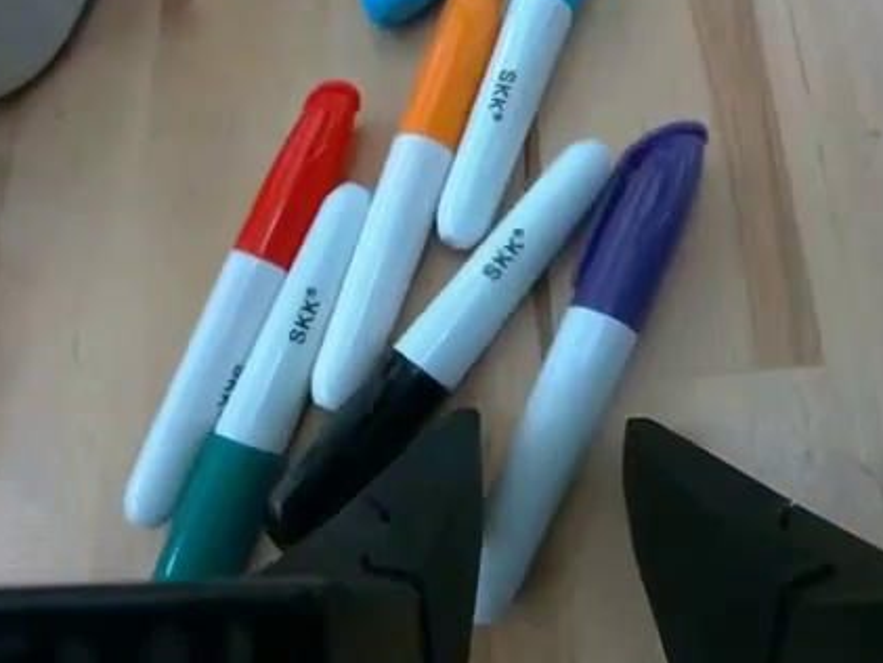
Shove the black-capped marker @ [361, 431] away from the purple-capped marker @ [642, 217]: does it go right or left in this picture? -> Left
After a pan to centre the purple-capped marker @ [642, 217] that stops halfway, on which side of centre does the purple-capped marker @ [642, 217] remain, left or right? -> Right
